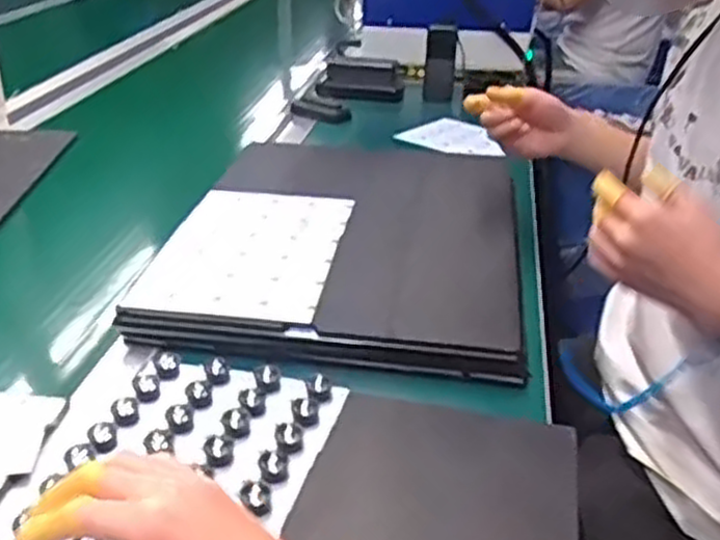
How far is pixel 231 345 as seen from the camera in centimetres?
73.1

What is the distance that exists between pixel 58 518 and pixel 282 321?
13.65 inches

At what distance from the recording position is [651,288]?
675 millimetres

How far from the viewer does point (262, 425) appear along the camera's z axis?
0.635 metres

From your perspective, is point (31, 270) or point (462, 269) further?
point (31, 270)

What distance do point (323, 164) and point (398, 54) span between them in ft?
1.836

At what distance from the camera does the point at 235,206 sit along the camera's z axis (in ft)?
3.010

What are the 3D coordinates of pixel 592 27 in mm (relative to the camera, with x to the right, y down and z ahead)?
(620, -647, 2218)

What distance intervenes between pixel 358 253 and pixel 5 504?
421 mm

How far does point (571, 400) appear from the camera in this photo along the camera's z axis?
3.132 ft

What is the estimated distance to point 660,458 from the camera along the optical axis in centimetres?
85.4

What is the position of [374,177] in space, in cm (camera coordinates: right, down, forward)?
(1.8, -11.5, 101.3)

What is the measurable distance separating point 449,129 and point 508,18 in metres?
0.418

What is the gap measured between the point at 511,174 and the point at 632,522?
0.455 m

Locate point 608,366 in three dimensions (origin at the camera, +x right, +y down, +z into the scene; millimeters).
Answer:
(269, 104, 903)

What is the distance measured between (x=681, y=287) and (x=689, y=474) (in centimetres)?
24.5

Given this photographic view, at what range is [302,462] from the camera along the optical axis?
59.8cm

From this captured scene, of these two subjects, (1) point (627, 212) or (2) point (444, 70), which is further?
(2) point (444, 70)

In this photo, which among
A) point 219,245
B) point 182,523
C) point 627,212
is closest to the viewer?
point 182,523

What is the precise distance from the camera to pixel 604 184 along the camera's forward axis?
0.698 metres

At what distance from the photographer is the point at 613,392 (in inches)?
35.53

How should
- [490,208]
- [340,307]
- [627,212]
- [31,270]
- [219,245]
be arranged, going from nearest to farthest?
[627,212] < [340,307] < [219,245] < [490,208] < [31,270]
